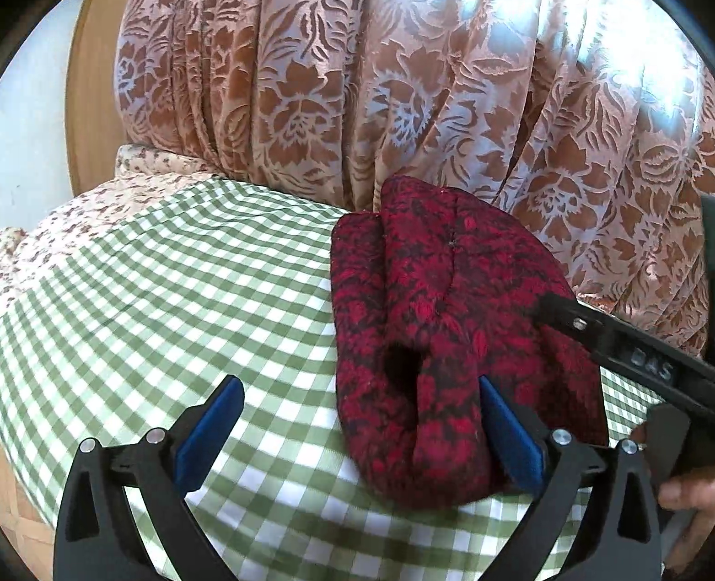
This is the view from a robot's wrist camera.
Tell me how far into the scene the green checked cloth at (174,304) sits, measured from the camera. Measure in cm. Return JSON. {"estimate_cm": 22.9}
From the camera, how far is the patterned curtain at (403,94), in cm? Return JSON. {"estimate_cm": 30.7}
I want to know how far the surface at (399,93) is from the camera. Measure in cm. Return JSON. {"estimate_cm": 30.7}
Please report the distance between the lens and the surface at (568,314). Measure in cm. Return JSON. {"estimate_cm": 11.1}
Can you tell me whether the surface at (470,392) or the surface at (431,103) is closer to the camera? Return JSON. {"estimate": "surface at (470,392)"}
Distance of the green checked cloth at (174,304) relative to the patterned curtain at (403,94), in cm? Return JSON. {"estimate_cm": 37.1}
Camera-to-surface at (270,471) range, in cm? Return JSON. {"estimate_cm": 13.1}
